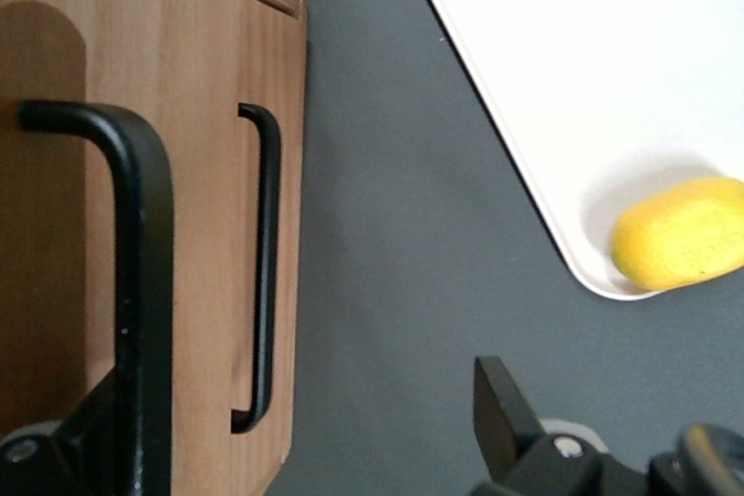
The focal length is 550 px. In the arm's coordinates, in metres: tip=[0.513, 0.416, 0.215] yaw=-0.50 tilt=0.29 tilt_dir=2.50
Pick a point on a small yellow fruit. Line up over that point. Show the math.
Small yellow fruit: at (700, 228)
Where the gripper would land: (426, 225)
Gap right in the image ~ 0.152 m
Gap up in the image ~ 0.011 m
Image right, in the arm's axes = (cos(yaw), sin(yaw)) = (cos(-0.50), sin(-0.50)) = (0.878, -0.479)
Image up, in the arm's axes = (-sin(yaw), cos(yaw)) = (0.479, 0.878)
Move = gap right * image right + gap up * image up = 0.152 * (0.878, -0.479) + 0.011 * (0.479, 0.878) = (0.139, -0.063) m
Target = tip + move = (0.513, 0.416) + (0.139, -0.063) = (0.652, 0.353) m
Distance to move = sqrt(0.139**2 + (-0.063)**2) = 0.153 m
Lined up already (within 0.02 m)? 0.153 >= 0.02, so no
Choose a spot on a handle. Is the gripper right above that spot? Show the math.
Handle: at (244, 421)
Where the gripper would land: (426, 225)
Gap right in the image ~ -0.074 m
Gap up in the image ~ -0.081 m
Image right, in the arm's axes = (cos(yaw), sin(yaw)) = (cos(-0.50), sin(-0.50)) = (0.878, -0.479)
Image up, in the arm's axes = (-sin(yaw), cos(yaw)) = (0.479, 0.878)
Move = gap right * image right + gap up * image up = -0.074 * (0.878, -0.479) + (-0.081) * (0.479, 0.878) = (-0.104, -0.036) m
Target = tip + move = (0.513, 0.416) + (-0.104, -0.036) = (0.409, 0.380) m
Distance to move = sqrt((-0.104)**2 + (-0.036)**2) = 0.110 m
Lined up (within 0.02 m)? 0.110 >= 0.02, so no
